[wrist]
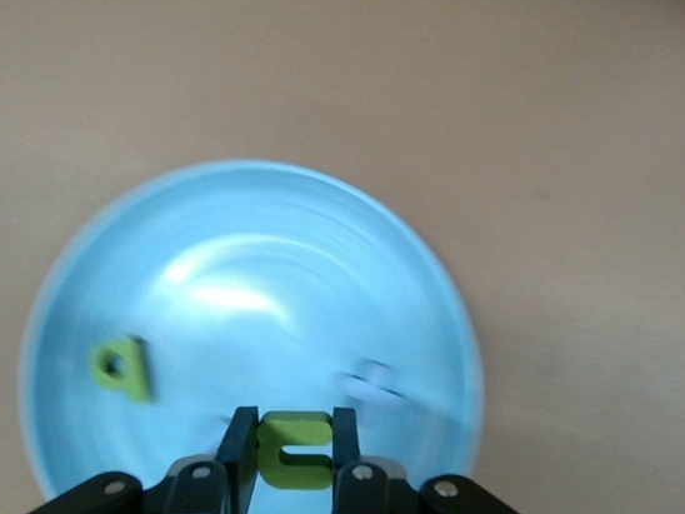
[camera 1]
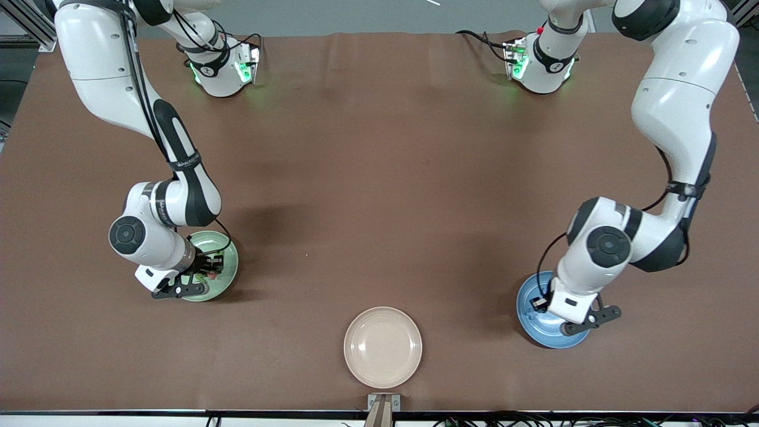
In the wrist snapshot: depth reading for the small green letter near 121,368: 8.9 inches
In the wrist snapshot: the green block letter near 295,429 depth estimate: 5.9 inches
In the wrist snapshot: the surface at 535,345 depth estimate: 9.2 inches
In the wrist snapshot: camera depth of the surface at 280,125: 9.6 inches
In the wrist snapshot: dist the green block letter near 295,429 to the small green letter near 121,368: 4.6 inches
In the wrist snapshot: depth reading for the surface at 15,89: 9.7 inches
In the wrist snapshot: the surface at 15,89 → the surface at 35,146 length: 1.3 inches
